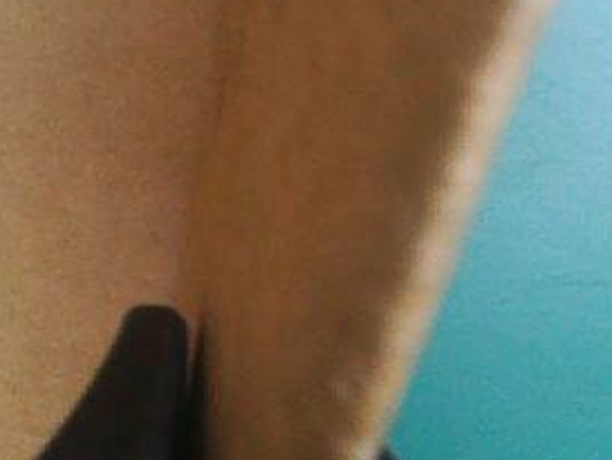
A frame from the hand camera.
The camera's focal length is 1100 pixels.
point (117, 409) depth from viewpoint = 3.8 inches.
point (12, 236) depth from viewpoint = 7.2 inches.
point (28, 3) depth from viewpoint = 6.6 inches.
